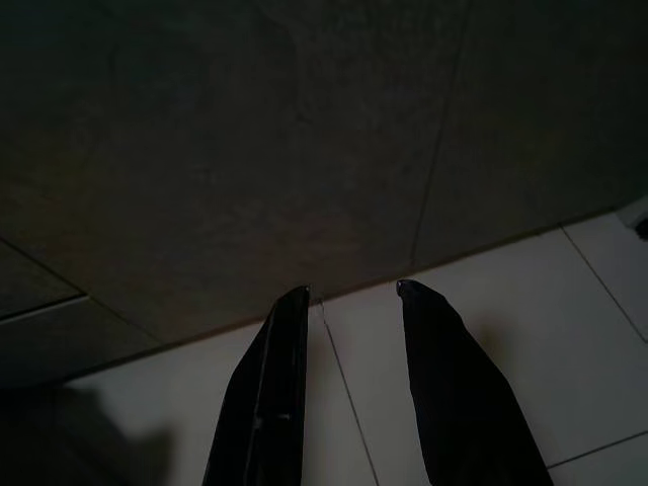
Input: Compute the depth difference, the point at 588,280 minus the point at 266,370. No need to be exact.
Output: 80 cm
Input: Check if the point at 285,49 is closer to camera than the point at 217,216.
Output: yes
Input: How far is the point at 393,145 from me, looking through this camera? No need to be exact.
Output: 49 cm
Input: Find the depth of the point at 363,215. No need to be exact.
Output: 60 cm
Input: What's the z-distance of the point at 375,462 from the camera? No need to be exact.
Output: 71 cm
